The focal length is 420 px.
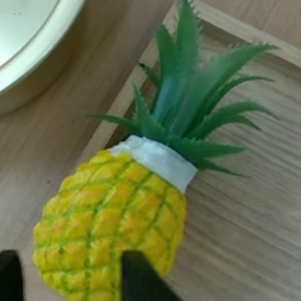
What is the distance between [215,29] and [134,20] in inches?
1.99

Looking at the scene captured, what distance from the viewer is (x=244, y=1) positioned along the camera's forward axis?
24.1cm

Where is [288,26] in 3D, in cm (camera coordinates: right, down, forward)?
(7.5, -6.8, 23.7)

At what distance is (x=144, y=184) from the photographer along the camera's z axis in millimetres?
162

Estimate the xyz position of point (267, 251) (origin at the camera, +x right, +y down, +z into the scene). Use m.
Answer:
(0.056, 0.049, 0.207)

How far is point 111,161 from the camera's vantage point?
16.6 centimetres

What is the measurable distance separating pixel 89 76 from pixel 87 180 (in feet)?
0.300

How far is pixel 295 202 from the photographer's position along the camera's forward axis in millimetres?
211

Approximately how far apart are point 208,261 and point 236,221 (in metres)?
0.024

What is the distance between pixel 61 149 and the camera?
0.229m

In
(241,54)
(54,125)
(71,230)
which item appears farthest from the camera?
(54,125)

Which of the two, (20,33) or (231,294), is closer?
(231,294)

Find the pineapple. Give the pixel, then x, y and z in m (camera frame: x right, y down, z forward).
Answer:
(111,221), at (-0.015, 0.026, 0.155)

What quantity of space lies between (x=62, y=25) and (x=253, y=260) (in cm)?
13.9

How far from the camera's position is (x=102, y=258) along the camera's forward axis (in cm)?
15.4

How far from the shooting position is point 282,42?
8.24 inches

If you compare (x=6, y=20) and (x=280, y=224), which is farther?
(x=6, y=20)

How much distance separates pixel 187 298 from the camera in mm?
204
